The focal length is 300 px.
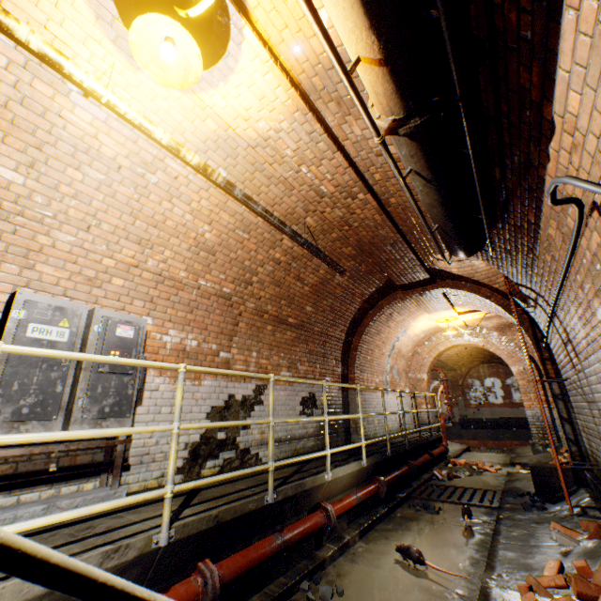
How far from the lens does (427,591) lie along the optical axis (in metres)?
3.15

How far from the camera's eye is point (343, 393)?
314 inches

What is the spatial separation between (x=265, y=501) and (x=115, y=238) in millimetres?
3409

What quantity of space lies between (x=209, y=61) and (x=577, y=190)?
3.07m

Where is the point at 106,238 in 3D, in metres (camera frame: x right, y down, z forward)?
(-2.24, -0.72, 3.47)

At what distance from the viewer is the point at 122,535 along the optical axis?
2191 millimetres

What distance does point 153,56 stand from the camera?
2.26 metres

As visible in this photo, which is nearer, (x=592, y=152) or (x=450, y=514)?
(x=592, y=152)

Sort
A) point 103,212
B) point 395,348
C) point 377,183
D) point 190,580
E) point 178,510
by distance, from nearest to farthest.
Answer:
1. point 190,580
2. point 178,510
3. point 103,212
4. point 377,183
5. point 395,348

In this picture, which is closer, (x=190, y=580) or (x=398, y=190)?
(x=190, y=580)

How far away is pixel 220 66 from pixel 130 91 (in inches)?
36.4

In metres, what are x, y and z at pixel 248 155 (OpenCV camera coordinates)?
(-0.65, -1.81, 3.75)

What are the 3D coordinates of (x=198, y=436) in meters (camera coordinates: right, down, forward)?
(-1.43, 1.91, 4.22)

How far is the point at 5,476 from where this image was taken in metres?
2.63

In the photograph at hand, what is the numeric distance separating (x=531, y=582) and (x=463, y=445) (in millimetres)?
12445

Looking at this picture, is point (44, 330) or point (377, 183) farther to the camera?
point (377, 183)

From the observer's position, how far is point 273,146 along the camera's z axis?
3.53m

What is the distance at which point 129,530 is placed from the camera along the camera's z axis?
2.29 metres

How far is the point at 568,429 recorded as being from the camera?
558cm

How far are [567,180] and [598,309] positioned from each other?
1603 millimetres

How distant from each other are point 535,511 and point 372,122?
640 centimetres

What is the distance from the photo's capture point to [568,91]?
1.60m

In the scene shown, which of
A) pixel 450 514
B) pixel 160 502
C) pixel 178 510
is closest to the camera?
pixel 178 510
